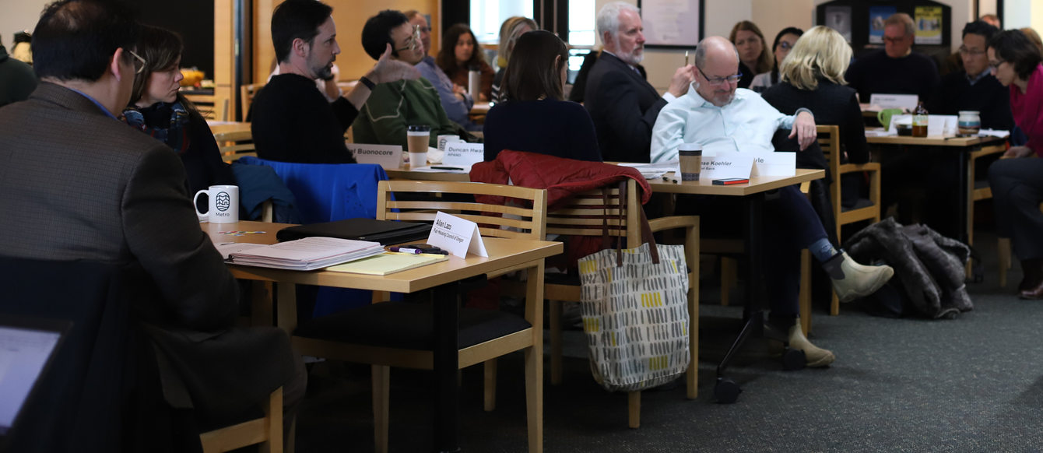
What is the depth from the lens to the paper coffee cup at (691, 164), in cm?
334.0
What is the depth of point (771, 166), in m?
3.643
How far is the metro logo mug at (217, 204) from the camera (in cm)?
264.6
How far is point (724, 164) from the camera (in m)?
3.430
